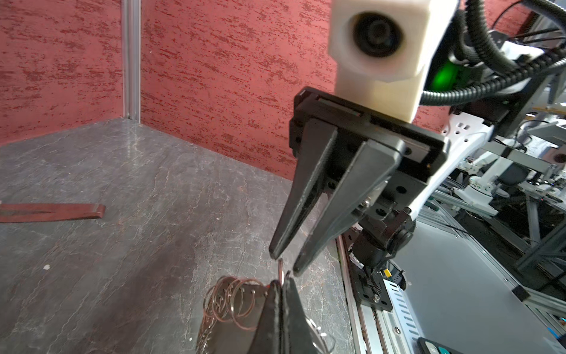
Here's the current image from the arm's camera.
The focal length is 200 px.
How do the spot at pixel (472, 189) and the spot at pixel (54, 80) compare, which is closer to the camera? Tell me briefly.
The spot at pixel (54, 80) is closest.
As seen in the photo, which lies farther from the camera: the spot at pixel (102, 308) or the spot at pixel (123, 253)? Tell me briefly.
The spot at pixel (123, 253) is further away.
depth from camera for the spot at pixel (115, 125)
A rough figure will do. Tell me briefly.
I'd say 0.58 metres.
